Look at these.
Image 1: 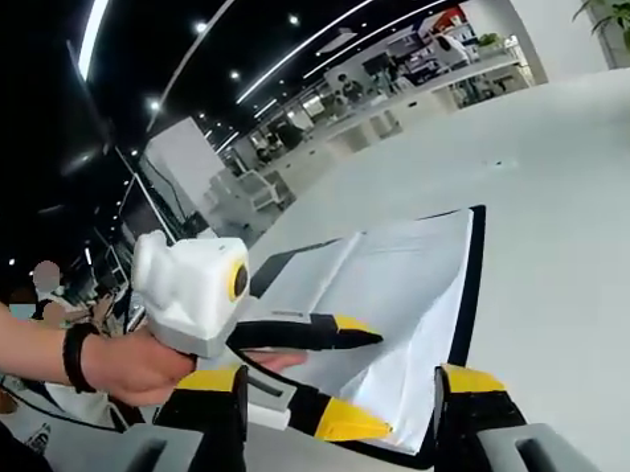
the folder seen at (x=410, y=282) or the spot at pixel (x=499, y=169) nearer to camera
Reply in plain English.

The folder seen at (x=410, y=282) is the nearer one.

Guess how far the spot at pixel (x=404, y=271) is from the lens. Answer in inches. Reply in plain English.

12.2 inches, roughly.

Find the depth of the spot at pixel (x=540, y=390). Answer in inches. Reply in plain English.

Roughly 4.6 inches.

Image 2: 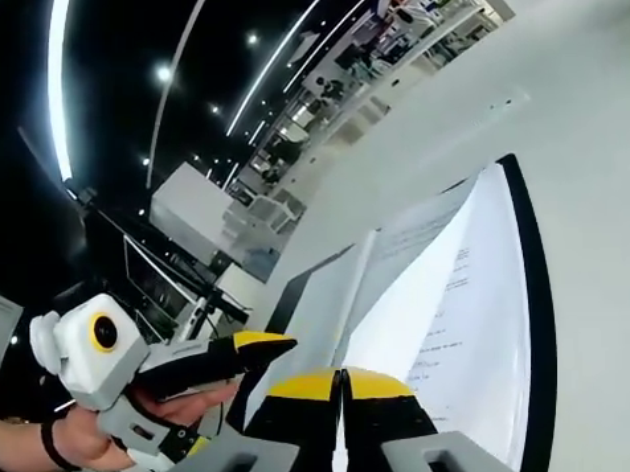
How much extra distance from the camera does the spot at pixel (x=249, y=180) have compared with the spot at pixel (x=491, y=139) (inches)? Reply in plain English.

Roughly 184.8 inches farther from the camera.

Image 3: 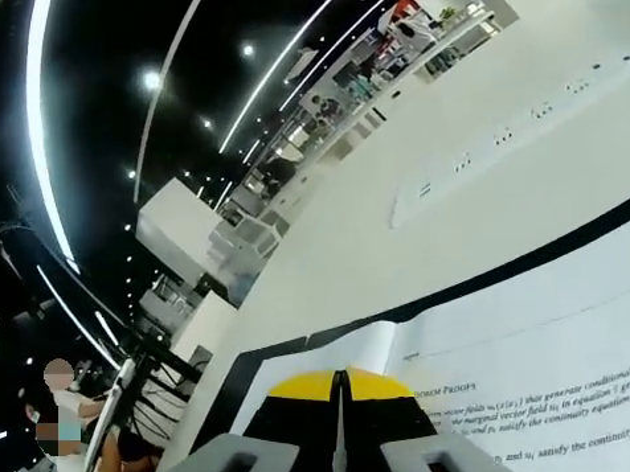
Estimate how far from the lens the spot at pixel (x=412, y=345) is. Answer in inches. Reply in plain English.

I'd say 4.7 inches.

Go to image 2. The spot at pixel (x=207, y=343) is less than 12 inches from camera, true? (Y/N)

Y

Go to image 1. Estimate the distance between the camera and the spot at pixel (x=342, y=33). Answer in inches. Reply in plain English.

178.9 inches from the camera.

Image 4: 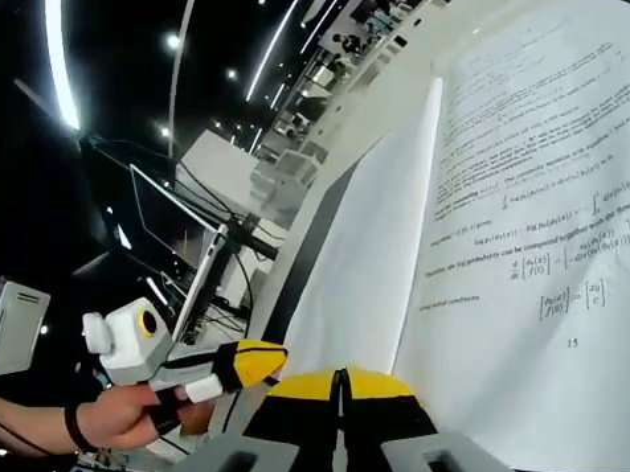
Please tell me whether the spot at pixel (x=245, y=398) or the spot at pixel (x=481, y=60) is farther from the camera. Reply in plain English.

My answer is the spot at pixel (x=245, y=398).

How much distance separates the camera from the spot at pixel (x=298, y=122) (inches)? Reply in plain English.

Roughly 181.3 inches.

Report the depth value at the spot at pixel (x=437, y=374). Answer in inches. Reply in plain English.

Close to 3.2 inches.

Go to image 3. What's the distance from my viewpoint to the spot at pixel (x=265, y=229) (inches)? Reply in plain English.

Roughly 122.5 inches.

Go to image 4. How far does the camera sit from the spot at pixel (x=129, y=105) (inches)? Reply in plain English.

Looks like 104.0 inches.

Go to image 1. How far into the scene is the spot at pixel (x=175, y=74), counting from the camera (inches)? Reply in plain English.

It's roughly 118.1 inches from the lens.

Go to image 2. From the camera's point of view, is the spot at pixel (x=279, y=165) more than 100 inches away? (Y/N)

Y

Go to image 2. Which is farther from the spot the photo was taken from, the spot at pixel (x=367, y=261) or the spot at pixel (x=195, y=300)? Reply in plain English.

That would be the spot at pixel (x=195, y=300).

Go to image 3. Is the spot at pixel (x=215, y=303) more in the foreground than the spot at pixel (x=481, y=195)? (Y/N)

N

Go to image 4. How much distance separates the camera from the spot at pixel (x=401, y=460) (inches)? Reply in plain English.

It's 1.9 inches away.

